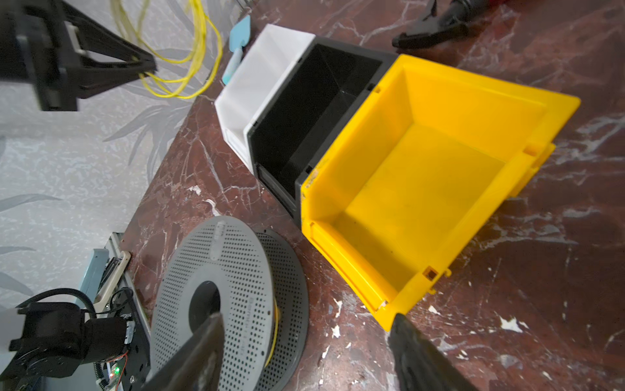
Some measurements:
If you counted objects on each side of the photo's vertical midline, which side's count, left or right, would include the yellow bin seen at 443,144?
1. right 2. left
1
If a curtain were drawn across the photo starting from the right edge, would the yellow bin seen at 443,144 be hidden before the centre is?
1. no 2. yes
2
